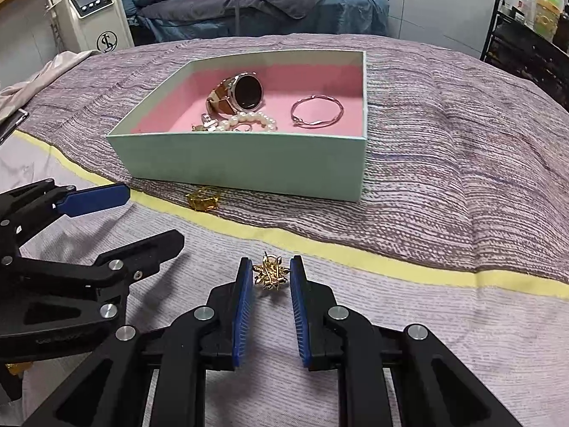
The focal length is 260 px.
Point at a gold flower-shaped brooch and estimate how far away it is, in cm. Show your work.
Location: (270, 272)
Edge pixels: (261, 262), (280, 286)
Span in the image = √((280 − 261)² + (286 − 262)²) = 31 px
True span ≈ 1.5 cm
Distance = focal length × true span ÷ span in the image = 260 × 1.5 ÷ 31 = 12.6 cm
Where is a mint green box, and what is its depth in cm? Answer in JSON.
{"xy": [239, 162], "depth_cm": 16.1}
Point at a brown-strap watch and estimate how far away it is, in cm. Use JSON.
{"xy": [241, 94], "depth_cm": 23.6}
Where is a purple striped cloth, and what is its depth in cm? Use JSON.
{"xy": [464, 174], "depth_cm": 15.6}
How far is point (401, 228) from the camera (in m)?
0.139
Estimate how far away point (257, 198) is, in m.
0.176
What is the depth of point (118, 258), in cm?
10.8
